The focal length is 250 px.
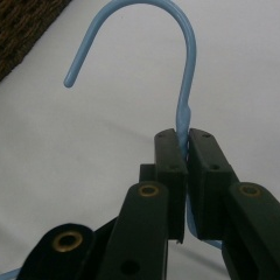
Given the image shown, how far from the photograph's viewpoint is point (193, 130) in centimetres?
11.8

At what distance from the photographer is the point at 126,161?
19.5cm

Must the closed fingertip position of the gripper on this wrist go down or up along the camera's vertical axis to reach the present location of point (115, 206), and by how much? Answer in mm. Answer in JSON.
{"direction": "down", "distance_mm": 42}

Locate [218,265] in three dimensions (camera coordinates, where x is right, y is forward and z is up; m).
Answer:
(0.047, 0.148, -0.075)

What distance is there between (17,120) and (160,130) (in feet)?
0.463

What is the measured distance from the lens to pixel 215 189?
0.076 meters

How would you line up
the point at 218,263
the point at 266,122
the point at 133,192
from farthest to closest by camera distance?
the point at 266,122
the point at 218,263
the point at 133,192

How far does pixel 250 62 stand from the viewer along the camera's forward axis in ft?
0.644

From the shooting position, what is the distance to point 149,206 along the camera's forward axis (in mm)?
65

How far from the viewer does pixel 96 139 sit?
0.212 metres

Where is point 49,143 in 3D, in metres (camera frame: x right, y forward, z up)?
(-0.078, 0.226, -0.002)

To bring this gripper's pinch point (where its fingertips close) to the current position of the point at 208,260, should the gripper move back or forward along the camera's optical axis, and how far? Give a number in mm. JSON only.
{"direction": "forward", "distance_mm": 40}

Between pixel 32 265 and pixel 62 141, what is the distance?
6.98 inches

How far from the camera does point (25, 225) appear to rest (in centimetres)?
20.0

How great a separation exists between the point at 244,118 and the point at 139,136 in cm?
8.0

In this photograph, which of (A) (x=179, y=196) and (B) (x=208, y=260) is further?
(B) (x=208, y=260)

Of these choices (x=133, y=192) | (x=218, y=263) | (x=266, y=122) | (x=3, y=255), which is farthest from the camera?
(x=3, y=255)

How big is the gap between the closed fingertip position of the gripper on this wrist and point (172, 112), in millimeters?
93

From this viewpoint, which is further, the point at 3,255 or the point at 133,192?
the point at 3,255

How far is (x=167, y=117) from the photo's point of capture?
20.0 cm

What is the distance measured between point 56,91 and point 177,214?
0.671 feet

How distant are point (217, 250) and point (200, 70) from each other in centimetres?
13.7

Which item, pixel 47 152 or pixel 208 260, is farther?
pixel 47 152

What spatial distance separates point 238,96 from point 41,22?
22.6cm

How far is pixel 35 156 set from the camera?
0.735 feet

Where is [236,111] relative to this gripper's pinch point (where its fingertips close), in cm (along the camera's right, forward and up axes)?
(5.5, 7.2, 2.8)

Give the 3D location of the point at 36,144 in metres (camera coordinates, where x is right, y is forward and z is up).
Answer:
(-0.090, 0.230, -0.004)
